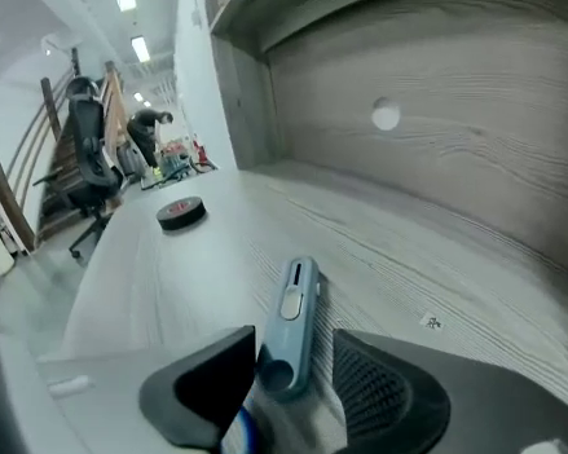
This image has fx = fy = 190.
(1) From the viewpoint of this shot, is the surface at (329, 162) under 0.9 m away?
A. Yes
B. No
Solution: A. Yes
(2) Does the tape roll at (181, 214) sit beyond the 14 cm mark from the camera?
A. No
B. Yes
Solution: B. Yes
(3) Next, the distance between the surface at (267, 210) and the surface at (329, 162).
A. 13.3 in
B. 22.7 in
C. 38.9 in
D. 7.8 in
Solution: D. 7.8 in
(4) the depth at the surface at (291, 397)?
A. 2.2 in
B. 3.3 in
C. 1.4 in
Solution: B. 3.3 in
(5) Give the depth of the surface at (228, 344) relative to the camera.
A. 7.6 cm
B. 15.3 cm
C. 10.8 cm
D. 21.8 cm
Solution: A. 7.6 cm
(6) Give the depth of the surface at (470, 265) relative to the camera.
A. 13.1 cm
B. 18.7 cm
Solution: A. 13.1 cm
